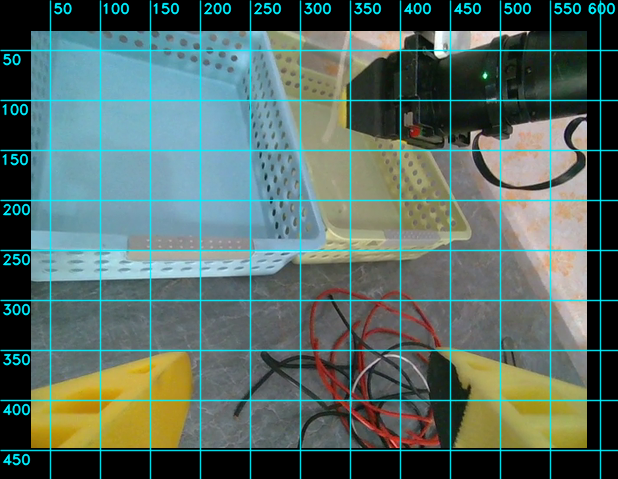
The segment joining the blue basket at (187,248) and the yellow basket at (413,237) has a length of 21 cm.
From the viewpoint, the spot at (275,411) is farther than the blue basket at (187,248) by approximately 6 cm.
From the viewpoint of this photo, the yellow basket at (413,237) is 33 cm away.
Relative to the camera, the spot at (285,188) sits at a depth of 32 cm.
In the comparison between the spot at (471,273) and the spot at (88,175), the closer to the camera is the spot at (88,175).
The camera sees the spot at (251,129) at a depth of 40 cm.
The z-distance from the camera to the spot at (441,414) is 9 cm.
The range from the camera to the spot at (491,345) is 45 cm.
